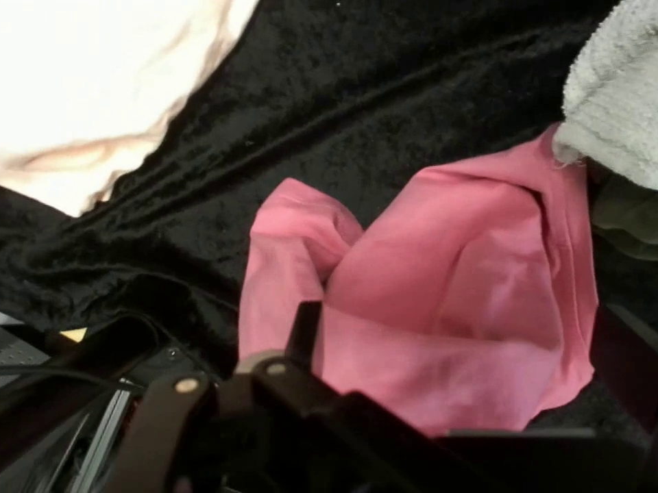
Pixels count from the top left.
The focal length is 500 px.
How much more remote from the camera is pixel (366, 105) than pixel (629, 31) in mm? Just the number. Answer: 66
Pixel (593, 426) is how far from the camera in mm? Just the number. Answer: 296
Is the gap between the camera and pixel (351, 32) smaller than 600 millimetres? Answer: Yes
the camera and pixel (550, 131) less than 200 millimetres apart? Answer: No
